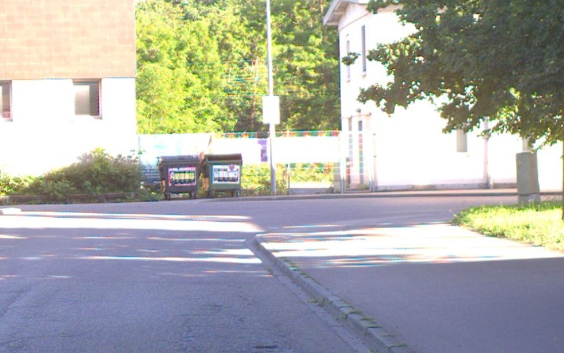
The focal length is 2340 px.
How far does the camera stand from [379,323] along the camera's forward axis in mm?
20973

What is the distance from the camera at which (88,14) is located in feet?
249

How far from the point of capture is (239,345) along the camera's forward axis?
19.9 meters

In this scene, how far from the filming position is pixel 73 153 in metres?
75.8

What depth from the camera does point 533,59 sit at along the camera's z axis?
29169 mm

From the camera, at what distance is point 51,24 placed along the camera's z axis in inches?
2979

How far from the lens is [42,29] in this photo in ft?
248

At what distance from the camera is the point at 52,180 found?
75014mm

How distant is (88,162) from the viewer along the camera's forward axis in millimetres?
75841
